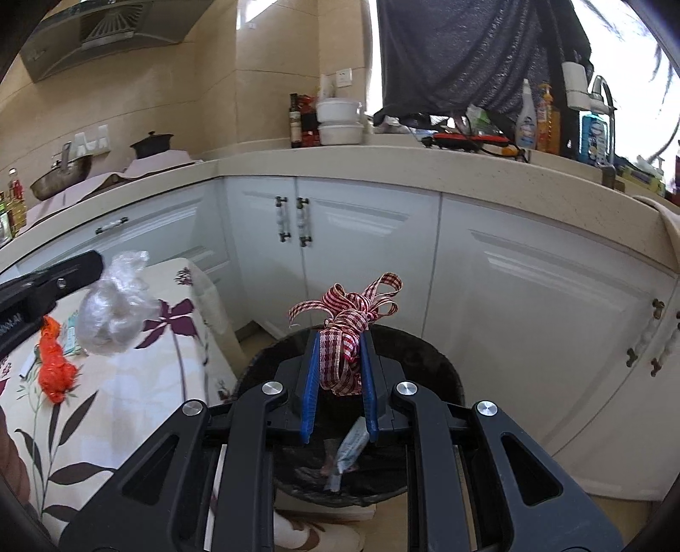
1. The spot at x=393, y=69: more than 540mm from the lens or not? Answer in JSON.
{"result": true}
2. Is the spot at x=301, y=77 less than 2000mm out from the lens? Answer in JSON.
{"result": true}
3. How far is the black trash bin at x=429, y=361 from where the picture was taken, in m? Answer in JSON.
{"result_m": 0.325}
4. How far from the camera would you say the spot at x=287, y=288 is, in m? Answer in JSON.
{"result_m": 0.779}
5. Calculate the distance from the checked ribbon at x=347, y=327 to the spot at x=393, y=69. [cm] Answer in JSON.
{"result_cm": 117.6}
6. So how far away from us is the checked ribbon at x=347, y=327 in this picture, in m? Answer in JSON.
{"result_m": 0.130}
